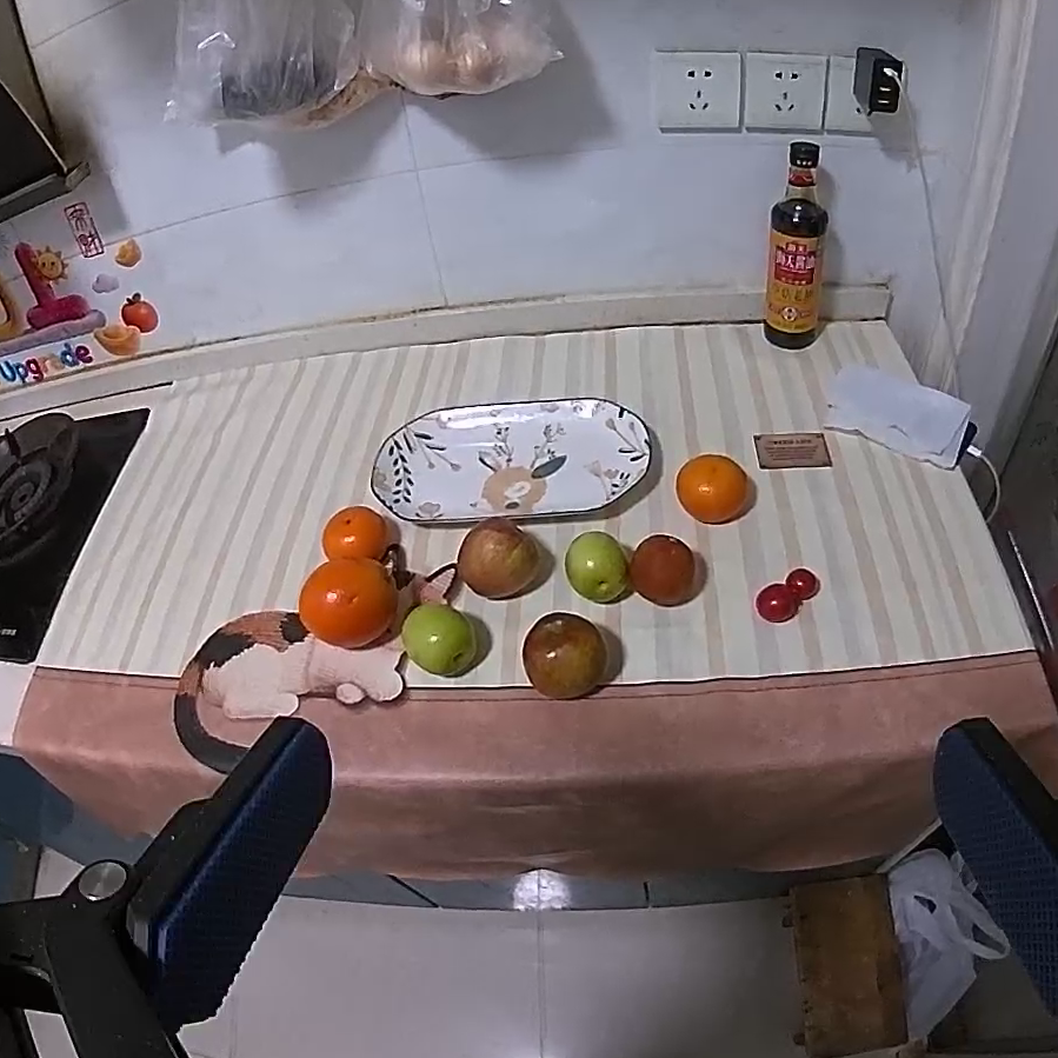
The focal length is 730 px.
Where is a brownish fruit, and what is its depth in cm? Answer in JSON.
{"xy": [567, 658], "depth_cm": 52.7}
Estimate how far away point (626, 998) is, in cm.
102.0
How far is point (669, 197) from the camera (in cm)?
76.0
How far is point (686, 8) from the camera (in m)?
0.588
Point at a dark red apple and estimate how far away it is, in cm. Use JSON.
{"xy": [503, 557], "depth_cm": 58.8}
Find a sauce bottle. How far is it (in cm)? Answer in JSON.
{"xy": [797, 227], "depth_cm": 72.2}
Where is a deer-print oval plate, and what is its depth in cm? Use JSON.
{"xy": [529, 456], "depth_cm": 72.8}
